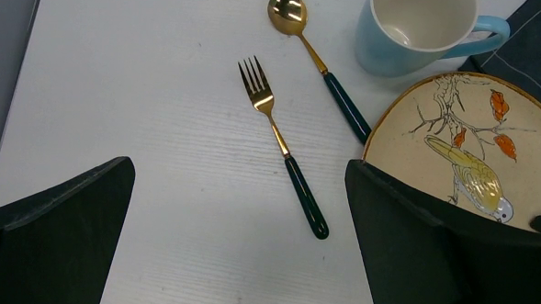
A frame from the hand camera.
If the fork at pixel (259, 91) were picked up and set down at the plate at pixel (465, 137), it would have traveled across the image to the right.
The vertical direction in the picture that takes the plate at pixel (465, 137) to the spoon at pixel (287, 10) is up.
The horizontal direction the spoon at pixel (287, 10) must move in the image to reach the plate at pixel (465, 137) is right.
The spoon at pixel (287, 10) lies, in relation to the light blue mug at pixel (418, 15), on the left side of it in the image.
